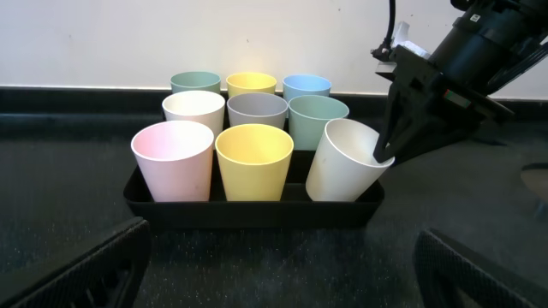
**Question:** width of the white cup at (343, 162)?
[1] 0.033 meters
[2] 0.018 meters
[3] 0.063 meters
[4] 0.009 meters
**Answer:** 3

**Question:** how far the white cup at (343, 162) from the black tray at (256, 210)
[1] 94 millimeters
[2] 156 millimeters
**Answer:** 1

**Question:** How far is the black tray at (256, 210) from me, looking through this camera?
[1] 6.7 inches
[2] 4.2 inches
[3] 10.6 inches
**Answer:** 3

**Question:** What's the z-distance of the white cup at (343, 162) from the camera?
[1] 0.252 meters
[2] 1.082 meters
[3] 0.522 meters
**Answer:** 1

